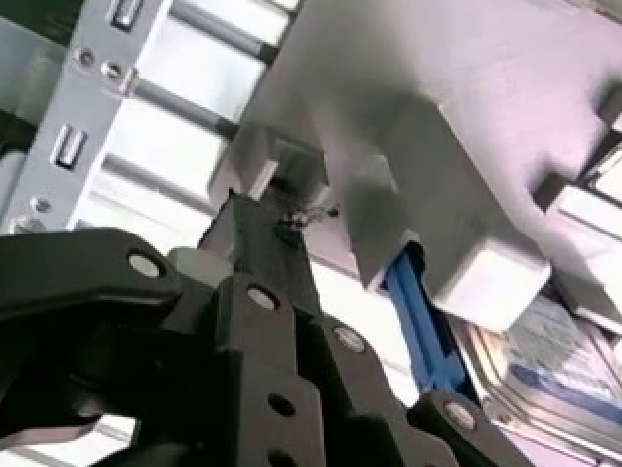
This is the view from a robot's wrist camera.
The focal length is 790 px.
point (485, 0) camera range ... 35 cm
point (60, 94) ↔ point (485, 0) distance ... 22 cm
point (303, 4) distance from point (150, 84) ... 8 cm
estimated depth of point (144, 130) ... 37 cm
camera-to-point (60, 94) distance ... 18 cm
point (150, 84) depth ... 36 cm
point (102, 6) depth value ... 17 cm
point (464, 243) distance to camera ... 25 cm
